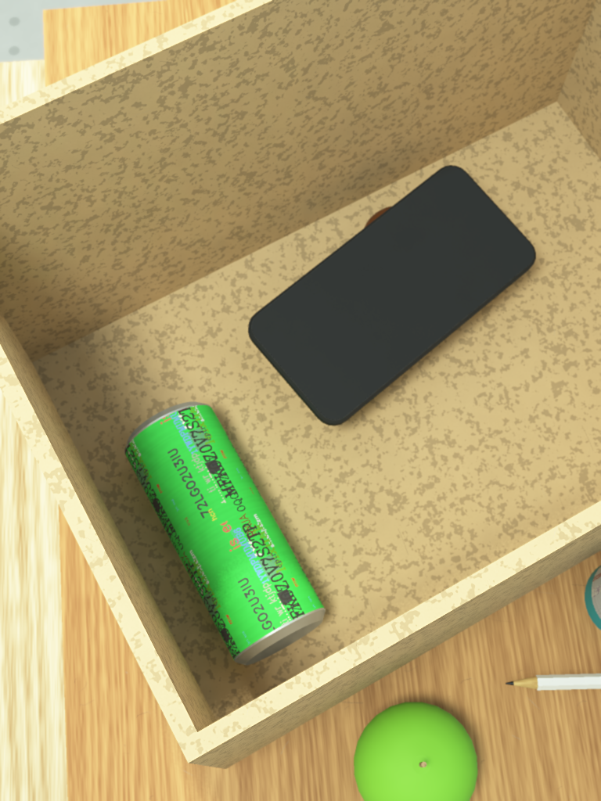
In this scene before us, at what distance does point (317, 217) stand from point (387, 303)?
0.311 feet

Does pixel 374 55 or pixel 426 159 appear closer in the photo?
pixel 374 55

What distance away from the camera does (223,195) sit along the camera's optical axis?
1.919 feet

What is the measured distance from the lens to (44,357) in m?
0.641

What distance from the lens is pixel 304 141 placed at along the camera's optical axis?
1.901 ft

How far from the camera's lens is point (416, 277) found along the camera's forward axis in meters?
0.607

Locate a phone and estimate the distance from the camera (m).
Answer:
(390, 294), 0.604 m

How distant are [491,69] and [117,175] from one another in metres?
0.231

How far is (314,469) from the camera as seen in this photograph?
62.0cm

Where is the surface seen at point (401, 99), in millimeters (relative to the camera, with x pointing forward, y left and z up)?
(593, -54, 162)

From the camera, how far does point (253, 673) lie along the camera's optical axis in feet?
1.913

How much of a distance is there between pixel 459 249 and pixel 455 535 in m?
0.159

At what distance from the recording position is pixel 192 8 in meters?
0.725

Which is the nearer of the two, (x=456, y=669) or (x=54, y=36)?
(x=456, y=669)

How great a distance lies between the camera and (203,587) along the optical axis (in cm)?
55.8

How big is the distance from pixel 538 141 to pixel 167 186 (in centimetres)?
26.4

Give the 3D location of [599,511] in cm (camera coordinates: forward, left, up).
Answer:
(39.1, -10.6, -4.0)

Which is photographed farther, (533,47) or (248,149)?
(533,47)
